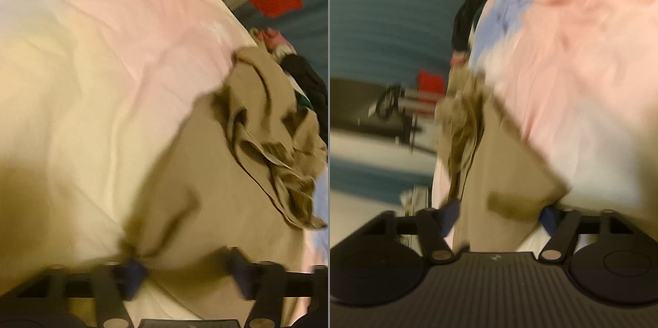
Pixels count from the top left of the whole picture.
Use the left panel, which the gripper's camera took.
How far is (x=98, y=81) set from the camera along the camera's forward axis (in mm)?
152

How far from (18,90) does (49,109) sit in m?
0.021

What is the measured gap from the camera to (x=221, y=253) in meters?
0.154

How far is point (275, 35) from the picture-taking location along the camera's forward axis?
107.2 centimetres

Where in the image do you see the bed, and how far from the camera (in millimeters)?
(20, 93), 110 millimeters

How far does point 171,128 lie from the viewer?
0.610ft

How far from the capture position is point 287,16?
113.3 cm

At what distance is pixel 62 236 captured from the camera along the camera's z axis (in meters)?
0.111

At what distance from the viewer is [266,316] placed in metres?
0.059

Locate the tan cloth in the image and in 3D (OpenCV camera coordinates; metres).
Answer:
(221, 174), at (0.046, 0.008, 0.197)

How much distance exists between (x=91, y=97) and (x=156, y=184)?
0.069 meters

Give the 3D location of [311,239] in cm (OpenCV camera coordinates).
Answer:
(24.8, 12.4, 35.5)

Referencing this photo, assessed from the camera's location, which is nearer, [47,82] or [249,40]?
[47,82]

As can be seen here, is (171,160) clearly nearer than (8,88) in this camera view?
No

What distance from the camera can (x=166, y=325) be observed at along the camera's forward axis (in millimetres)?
59

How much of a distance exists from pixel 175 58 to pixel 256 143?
116mm

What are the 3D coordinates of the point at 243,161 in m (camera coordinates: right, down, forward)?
(0.072, -0.004, 0.220)

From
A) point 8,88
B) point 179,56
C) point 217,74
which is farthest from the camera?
point 217,74

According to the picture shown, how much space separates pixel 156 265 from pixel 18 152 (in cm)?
9.3
